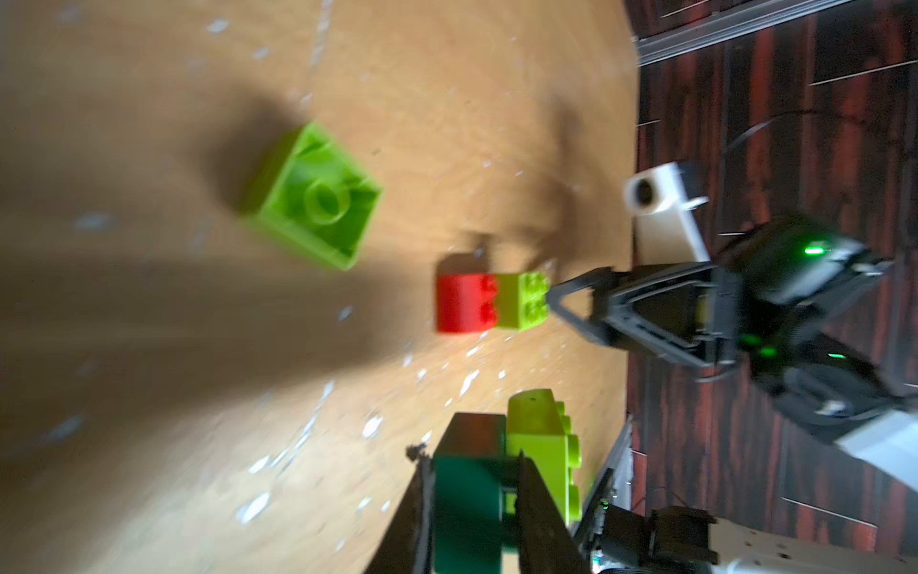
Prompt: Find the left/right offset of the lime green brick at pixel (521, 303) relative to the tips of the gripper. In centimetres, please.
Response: right: 3.0 centimetres

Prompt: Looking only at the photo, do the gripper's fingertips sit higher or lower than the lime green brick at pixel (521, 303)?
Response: lower

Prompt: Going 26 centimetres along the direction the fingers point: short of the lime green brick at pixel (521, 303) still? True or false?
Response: false

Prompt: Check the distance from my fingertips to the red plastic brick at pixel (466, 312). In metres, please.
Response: approx. 0.094 metres

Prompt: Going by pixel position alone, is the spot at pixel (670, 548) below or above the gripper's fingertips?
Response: below

